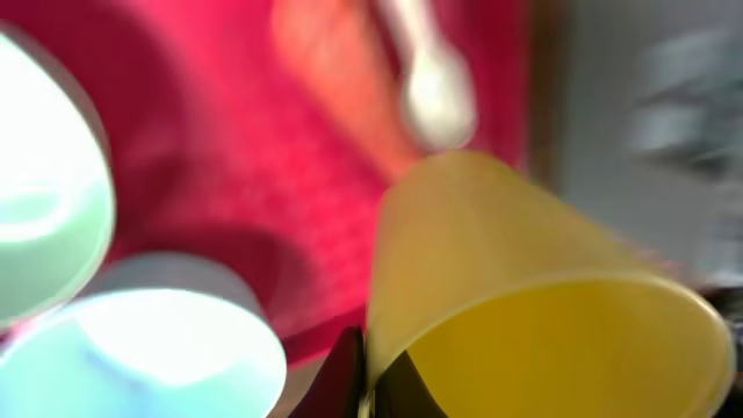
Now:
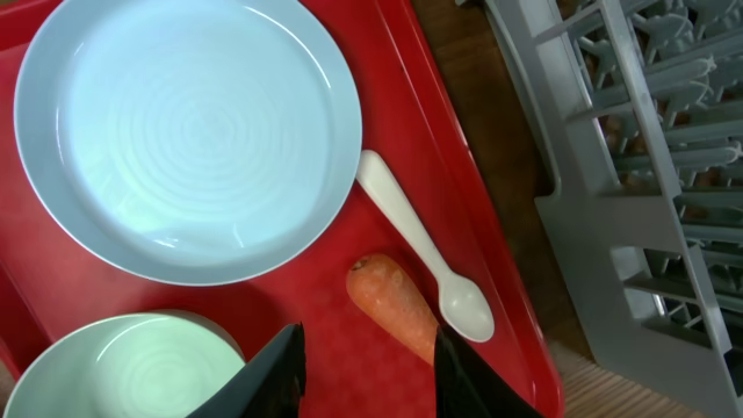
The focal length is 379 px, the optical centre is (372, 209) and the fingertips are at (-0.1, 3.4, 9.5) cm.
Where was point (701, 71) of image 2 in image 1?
out of view
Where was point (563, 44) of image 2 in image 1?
out of view
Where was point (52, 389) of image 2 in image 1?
out of view
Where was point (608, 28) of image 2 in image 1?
out of view
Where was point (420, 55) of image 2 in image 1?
out of view
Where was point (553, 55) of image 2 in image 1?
out of view
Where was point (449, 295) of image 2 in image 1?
[426, 71]
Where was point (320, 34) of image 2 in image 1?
out of view
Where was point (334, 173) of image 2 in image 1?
out of view
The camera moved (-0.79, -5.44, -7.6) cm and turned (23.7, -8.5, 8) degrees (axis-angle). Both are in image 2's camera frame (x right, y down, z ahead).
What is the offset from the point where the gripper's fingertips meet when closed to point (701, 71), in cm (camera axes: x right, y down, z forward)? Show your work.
Match in image 1: out of view, so can't triangulate
Depth by eye ~ 20.7 cm
Right of the camera ~ 18.3 cm
Down from the camera ~ -7.7 cm
From the fingertips = (right, down, depth) - fingertips = (18.3, -7.7, 20.7) - (-0.1, 3.4, 9.5) = (18.4, -11.1, 11.2) cm
Between the fingers? no
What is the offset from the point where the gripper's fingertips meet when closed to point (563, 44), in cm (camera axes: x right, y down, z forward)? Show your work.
Match in image 1: out of view, so can't triangulate
Depth by eye ~ 21.8 cm
Right of the camera ~ 11.2 cm
Down from the camera ~ -9.6 cm
From the fingertips = (right, down, depth) - fingertips = (11.2, -9.6, 21.8) - (-0.1, 3.4, 9.5) = (11.3, -13.0, 12.3) cm
Between the fingers? no
